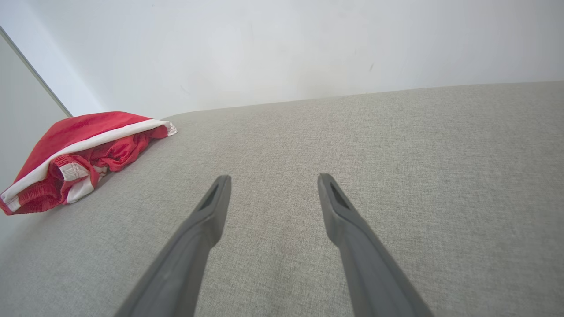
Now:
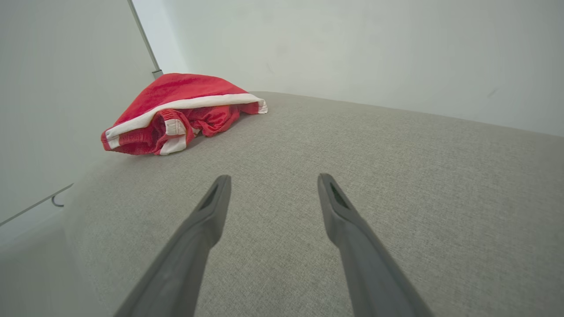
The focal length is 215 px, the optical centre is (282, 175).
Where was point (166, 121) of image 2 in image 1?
[61, 168]
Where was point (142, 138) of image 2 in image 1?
[44, 191]
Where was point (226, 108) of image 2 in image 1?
[129, 138]
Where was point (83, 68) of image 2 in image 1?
out of view
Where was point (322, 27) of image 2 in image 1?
[217, 42]
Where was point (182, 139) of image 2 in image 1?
[87, 181]
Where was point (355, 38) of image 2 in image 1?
[249, 46]
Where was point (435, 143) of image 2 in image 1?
[314, 121]
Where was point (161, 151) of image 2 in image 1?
[68, 199]
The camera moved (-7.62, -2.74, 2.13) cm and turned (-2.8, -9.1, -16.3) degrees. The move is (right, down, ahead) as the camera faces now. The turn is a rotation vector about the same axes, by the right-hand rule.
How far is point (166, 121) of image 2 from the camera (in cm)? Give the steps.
Match in image 1: (61, 168)
Lens distortion: too large to triangulate
Estimated depth ≈ 30.8 cm
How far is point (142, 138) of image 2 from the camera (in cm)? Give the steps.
Match in image 1: (44, 191)
Lens distortion: too large to triangulate
Estimated depth ≈ 33.2 cm
